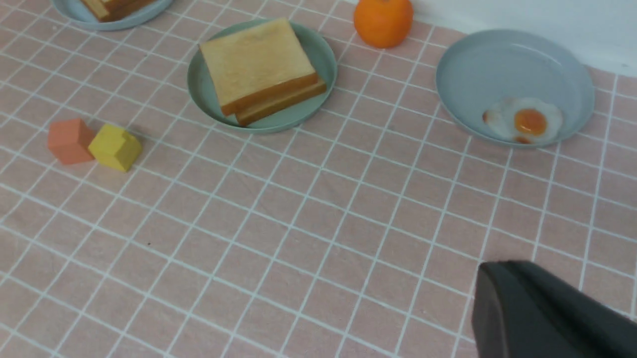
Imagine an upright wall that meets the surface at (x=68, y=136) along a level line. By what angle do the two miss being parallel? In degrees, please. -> approx. 88 deg
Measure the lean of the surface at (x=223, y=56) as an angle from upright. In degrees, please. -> approx. 85 deg
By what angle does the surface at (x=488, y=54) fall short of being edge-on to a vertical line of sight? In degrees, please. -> approx. 84 deg
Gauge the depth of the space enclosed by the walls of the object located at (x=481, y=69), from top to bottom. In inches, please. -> approx. 0.6 inches
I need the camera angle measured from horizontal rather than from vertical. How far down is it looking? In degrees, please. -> approx. 59 deg
